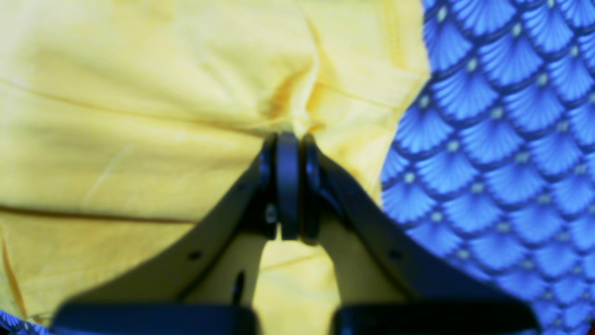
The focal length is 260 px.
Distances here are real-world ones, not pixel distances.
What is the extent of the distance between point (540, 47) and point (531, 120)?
0.121 feet

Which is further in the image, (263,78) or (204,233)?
(263,78)

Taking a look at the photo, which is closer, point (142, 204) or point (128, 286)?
point (128, 286)

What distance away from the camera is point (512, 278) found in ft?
0.507

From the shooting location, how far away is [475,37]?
12.7 cm

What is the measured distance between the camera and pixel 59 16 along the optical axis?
0.359ft

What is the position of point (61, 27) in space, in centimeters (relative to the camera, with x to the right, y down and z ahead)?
(-10.3, -6.1, 10.9)

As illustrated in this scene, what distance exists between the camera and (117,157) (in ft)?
0.410

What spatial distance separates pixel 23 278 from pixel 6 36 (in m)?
0.119

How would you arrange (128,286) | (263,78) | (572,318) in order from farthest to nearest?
(572,318) → (263,78) → (128,286)

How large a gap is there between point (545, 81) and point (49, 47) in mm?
240

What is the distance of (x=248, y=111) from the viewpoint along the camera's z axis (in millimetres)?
122

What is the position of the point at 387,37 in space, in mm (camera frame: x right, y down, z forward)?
(42, -61, 119)

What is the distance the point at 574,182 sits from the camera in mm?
143

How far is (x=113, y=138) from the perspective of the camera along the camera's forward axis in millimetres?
123

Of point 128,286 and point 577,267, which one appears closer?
point 128,286

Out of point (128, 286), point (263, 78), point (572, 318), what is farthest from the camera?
point (572, 318)

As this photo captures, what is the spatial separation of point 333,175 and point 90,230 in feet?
0.426

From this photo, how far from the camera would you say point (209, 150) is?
126mm

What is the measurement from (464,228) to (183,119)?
16.5cm

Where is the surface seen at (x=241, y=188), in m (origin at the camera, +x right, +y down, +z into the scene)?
(-0.019, 0.007, 0.085)

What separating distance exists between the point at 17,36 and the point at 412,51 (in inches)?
7.09

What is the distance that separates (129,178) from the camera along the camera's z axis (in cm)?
12.7
